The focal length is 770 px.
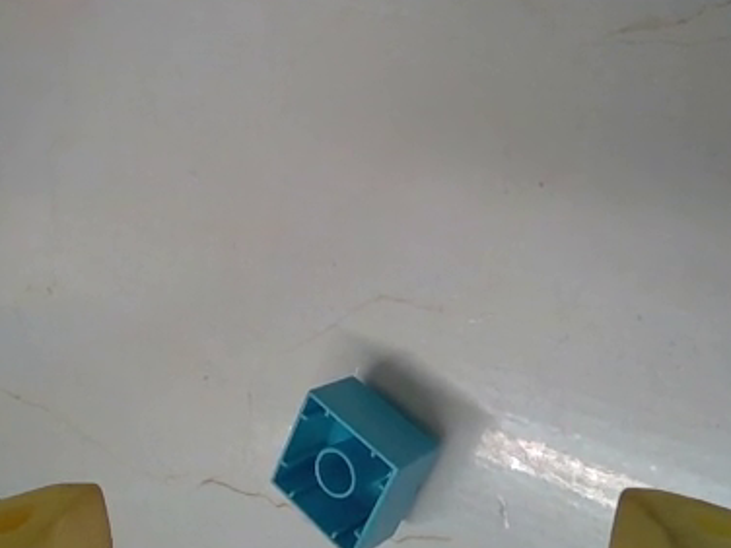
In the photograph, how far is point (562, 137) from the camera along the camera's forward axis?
6.79 inches

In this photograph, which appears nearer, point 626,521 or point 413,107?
point 626,521

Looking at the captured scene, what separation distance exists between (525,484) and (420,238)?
66 millimetres

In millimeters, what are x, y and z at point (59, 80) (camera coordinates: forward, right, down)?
(289, -118, -75)

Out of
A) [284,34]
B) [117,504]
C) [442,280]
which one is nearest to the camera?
[442,280]

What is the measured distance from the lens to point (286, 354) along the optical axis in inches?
9.08

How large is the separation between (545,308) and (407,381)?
45 millimetres

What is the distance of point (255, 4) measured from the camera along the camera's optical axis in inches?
8.82

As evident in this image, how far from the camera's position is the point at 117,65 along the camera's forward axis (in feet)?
0.874

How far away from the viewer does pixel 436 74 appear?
19.0 cm

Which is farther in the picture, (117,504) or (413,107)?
(117,504)

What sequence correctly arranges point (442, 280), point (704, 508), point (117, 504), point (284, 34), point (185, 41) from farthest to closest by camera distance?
point (117, 504), point (185, 41), point (284, 34), point (442, 280), point (704, 508)

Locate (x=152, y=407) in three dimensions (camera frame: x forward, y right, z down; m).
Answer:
(0.272, -0.076, 0.047)

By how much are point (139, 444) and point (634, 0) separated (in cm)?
21.9

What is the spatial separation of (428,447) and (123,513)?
151mm

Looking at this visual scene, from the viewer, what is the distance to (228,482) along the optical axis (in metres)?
0.252

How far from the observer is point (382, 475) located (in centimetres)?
19.4

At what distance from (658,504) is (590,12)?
0.382ft

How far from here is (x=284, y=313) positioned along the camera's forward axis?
22.9cm

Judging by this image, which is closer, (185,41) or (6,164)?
(185,41)

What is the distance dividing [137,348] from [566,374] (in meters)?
0.161

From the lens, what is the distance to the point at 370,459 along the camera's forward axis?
19.4cm

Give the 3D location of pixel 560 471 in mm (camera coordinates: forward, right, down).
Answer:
(181, 46, 46)
